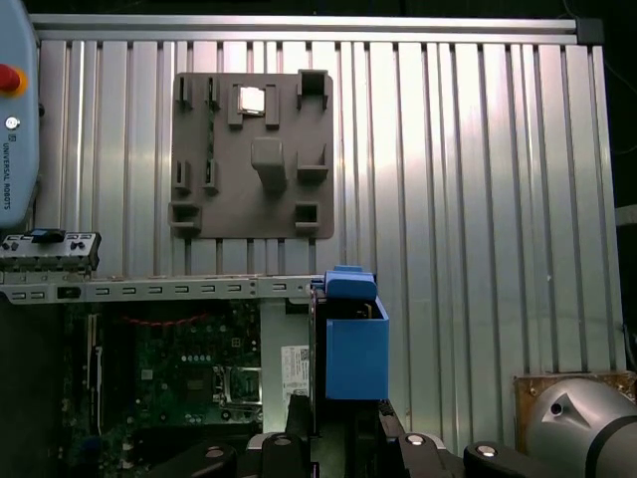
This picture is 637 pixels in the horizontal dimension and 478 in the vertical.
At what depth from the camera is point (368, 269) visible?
0.509m

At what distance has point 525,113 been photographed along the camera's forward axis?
540mm

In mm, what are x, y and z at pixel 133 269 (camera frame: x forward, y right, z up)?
(496, -234, -32)

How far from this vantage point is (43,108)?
0.488 meters

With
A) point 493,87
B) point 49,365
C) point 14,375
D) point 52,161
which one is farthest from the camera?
point 493,87

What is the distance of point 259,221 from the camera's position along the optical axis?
503 mm

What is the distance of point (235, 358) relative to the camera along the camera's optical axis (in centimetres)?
47.6

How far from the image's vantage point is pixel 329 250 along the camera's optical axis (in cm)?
51.0

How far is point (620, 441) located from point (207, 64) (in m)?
0.647

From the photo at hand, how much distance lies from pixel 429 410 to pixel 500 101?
1.398 ft

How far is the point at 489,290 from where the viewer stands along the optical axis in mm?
517

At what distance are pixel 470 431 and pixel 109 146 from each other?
0.595 m

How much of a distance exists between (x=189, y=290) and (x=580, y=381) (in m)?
0.489

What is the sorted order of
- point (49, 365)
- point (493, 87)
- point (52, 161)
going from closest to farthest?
1. point (49, 365)
2. point (52, 161)
3. point (493, 87)

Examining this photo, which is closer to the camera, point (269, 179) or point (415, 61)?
point (269, 179)

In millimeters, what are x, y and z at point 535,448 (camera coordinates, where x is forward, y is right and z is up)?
(479, 268, -252)

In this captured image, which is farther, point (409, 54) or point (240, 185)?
point (409, 54)

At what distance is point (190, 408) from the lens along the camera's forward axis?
47.0 cm

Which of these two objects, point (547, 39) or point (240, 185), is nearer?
point (240, 185)

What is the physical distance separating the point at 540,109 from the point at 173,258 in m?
0.536

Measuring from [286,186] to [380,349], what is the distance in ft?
1.295

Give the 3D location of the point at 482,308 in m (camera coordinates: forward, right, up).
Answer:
(0.515, 0.215, -0.085)

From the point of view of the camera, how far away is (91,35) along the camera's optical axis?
0.517m
